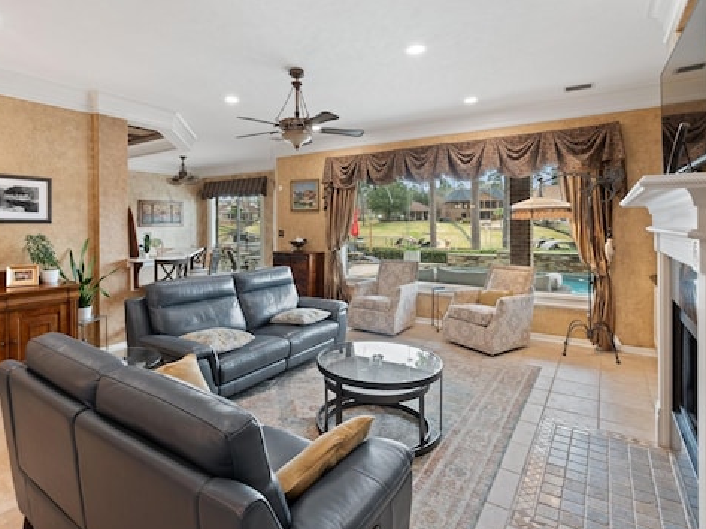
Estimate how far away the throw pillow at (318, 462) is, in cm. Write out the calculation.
Edges: (282, 490), (371, 416)
Physical span ~ 38.1 cm
Span in the image = sqrt((371 - 282)**2 + (490 - 416)**2) = 116 px
Focal length ~ 400 px
Distance from the camera = focal length * physical span / span in the image = 400 * 38.1 / 116 = 131.4 cm
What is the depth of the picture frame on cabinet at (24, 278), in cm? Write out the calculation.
Edges: (5, 278), (39, 275)
Physical span ~ 31.5 cm
Span in the image = sqrt((39 - 5)**2 + (278 - 275)**2) = 34 px
Distance from the camera = focal length * physical span / span in the image = 400 * 31.5 / 34 = 370.6 cm
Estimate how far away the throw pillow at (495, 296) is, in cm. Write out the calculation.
Edges: (480, 291), (511, 294)
Physical span ~ 35.4 cm
Span in the image = sqrt((511 - 480)**2 + (294 - 291)**2) = 31 px
Distance from the camera = focal length * physical span / span in the image = 400 * 35.4 / 31 = 456.8 cm
